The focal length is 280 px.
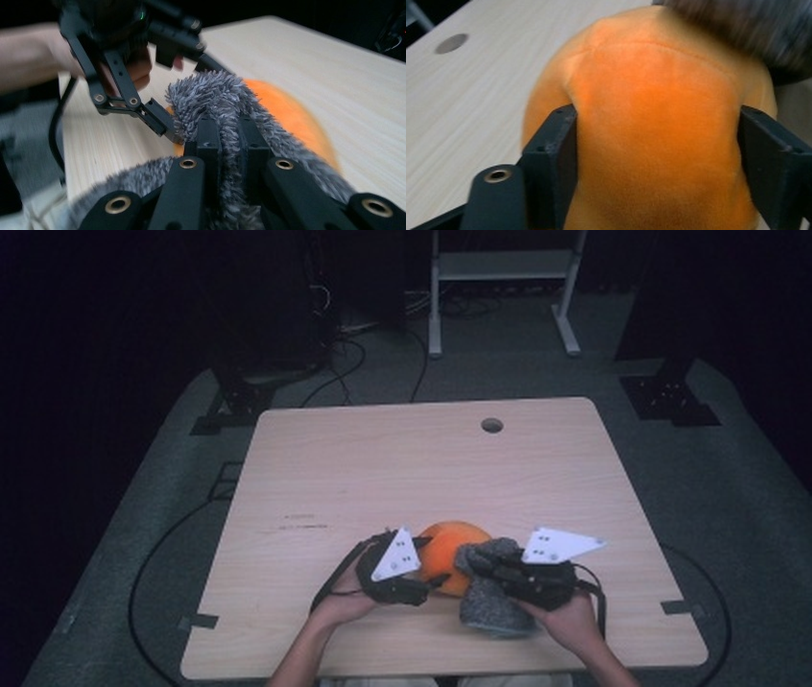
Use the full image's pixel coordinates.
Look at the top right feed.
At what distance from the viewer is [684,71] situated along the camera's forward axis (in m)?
0.08

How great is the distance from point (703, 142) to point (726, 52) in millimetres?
34

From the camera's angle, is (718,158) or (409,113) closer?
(718,158)

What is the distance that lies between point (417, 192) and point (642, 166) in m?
0.24

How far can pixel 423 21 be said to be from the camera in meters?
1.79

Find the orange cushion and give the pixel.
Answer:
[654, 136]

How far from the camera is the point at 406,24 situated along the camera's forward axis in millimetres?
1761

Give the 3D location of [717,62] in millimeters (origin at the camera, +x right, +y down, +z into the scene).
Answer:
(36, -17, 87)

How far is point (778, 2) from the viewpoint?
0.09 meters

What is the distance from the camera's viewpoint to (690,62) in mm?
84

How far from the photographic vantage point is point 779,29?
9.5cm

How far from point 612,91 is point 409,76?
405 millimetres

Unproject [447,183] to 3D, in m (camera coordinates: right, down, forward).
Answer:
(-0.134, 0.057, 0.241)

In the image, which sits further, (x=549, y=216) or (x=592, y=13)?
(x=592, y=13)

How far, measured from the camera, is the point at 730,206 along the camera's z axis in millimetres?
79

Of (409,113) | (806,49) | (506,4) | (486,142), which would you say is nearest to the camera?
(806,49)

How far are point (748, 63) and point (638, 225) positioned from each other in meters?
0.07

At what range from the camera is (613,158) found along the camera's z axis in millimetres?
83
